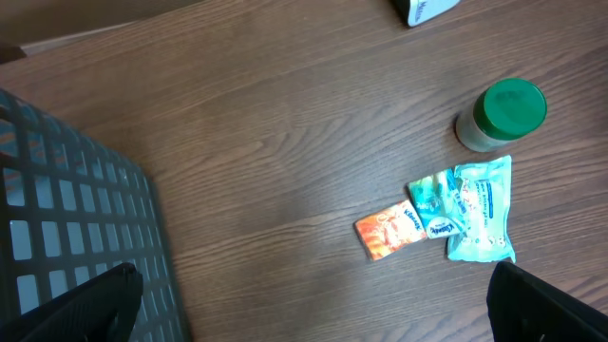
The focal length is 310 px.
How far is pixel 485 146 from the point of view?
0.381 metres

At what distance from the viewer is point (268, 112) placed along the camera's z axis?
17.61 inches

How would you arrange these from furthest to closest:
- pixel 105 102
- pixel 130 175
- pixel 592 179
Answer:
pixel 105 102 > pixel 592 179 > pixel 130 175

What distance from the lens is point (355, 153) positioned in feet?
1.393

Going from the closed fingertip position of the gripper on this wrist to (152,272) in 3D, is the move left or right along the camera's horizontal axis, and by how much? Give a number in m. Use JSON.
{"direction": "left", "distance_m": 0.044}

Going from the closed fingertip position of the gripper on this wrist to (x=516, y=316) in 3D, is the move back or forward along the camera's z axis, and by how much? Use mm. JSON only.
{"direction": "back", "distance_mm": 21}

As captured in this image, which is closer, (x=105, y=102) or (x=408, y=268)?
(x=408, y=268)

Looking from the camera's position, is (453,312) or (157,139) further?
(157,139)

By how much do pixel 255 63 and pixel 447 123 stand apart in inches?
11.42

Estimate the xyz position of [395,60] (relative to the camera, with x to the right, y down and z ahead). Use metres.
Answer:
(0.130, -0.160, 0.442)

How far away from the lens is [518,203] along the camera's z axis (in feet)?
1.290

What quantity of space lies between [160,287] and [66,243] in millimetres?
190

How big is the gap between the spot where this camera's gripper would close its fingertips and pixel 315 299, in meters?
0.330

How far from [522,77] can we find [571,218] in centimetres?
19.6

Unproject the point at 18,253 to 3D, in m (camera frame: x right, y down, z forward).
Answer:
(-0.177, 0.050, 0.188)

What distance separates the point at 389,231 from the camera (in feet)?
1.226

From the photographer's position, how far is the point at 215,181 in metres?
0.437

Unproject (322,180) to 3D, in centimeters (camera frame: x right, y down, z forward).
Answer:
(2.4, 1.1, 42.3)

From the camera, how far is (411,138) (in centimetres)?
42.1

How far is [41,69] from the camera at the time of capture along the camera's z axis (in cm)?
49.8

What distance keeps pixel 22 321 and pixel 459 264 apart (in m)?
0.421

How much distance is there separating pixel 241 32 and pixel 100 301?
0.473 metres

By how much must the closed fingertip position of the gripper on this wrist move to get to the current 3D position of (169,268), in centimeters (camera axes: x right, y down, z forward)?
(-4.3, -0.2, 0.4)

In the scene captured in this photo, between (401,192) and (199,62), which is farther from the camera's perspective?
(199,62)

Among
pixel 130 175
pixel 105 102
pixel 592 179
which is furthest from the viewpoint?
pixel 105 102

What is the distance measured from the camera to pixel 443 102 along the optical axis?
42.5cm

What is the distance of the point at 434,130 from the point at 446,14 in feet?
0.584
